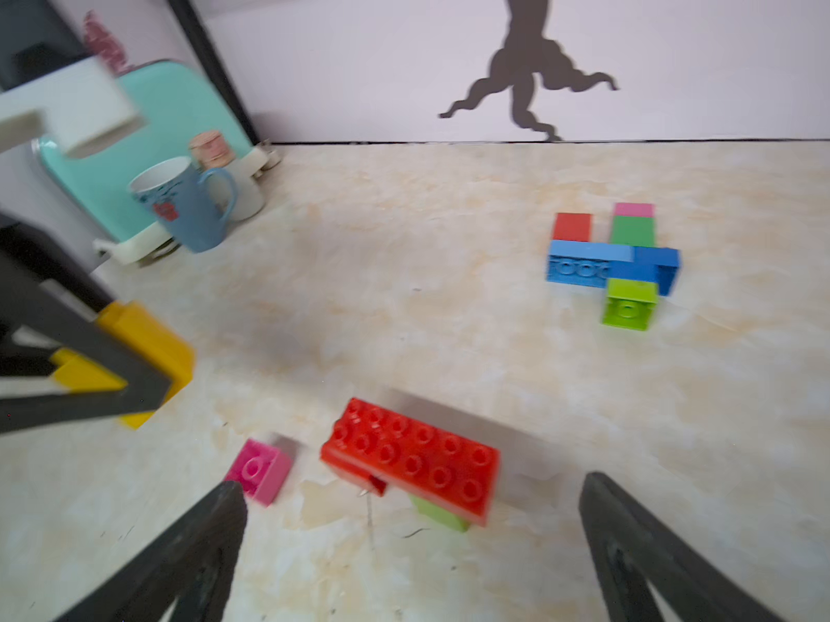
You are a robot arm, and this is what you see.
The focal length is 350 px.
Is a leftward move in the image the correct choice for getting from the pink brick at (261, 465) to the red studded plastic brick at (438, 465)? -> no
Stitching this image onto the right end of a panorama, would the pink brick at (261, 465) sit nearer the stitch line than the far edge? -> yes
